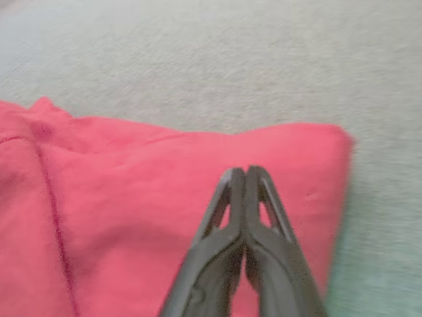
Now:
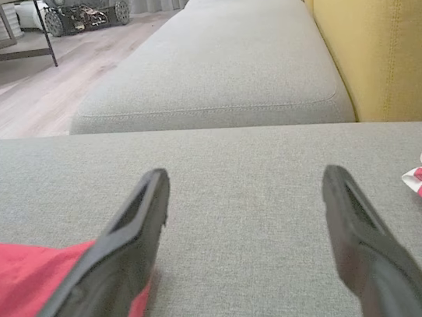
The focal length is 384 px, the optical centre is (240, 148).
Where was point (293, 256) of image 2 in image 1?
out of view
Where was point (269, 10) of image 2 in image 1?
out of view
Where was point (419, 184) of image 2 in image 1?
out of view
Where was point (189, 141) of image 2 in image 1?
out of view
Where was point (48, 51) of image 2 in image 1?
out of view
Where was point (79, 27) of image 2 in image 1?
out of view
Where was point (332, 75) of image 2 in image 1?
out of view
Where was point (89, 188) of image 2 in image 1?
[214, 42]
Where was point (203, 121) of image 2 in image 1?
out of view
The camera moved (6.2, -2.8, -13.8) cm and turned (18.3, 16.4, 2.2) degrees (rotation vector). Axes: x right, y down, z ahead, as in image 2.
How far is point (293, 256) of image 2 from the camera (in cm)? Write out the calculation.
Same point in image 1: out of view, so can't triangulate
Estimated depth: about 30.4 cm
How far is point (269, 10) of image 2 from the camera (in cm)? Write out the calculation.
Same point in image 1: out of view, so can't triangulate
Estimated depth: about 128.9 cm
